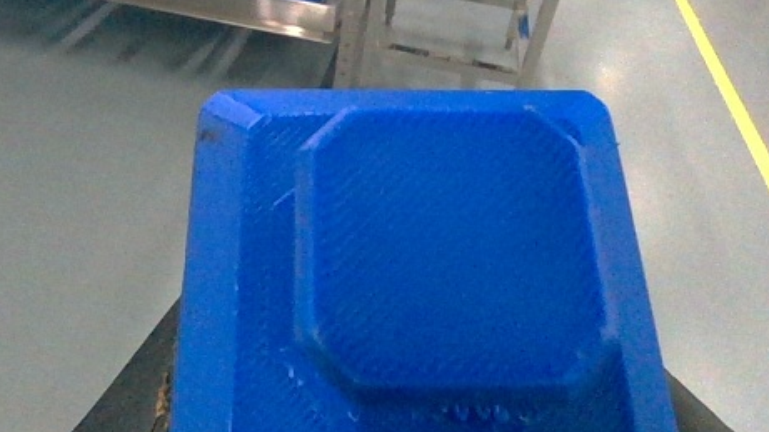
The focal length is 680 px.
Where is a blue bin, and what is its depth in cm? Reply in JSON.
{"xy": [419, 344], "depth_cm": 6.0}
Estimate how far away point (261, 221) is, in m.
0.07
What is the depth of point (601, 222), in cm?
6.5
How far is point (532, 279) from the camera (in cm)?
6.3
